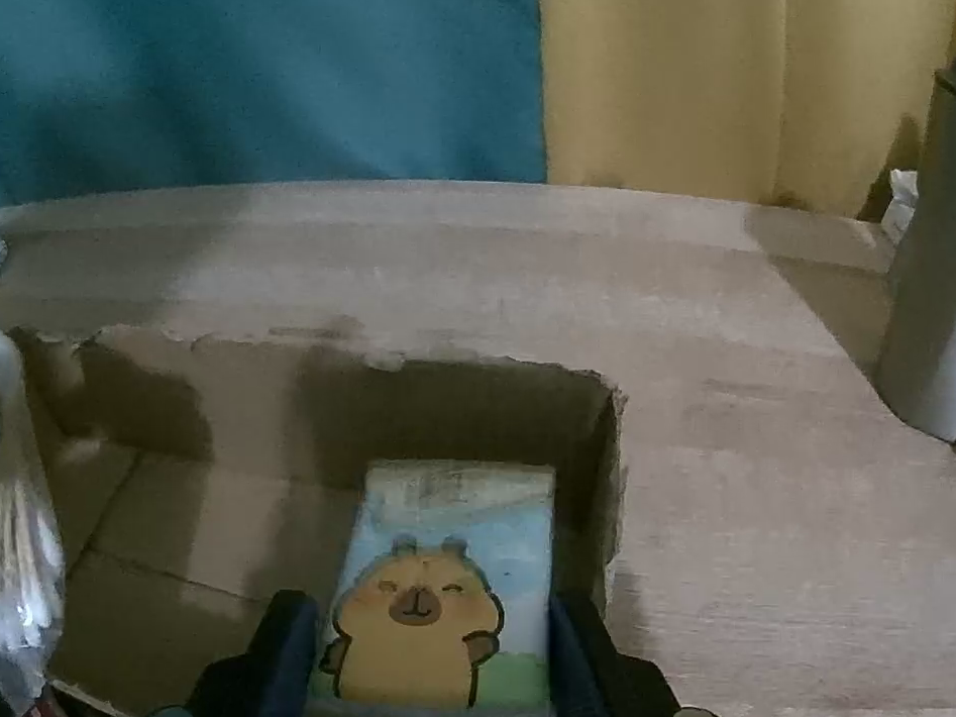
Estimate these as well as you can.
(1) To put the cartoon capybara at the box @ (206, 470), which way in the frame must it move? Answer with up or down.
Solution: Up
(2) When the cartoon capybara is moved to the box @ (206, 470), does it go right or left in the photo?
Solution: Left
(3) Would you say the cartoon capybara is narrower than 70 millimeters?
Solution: Yep
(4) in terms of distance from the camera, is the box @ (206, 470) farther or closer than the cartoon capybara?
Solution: Farther
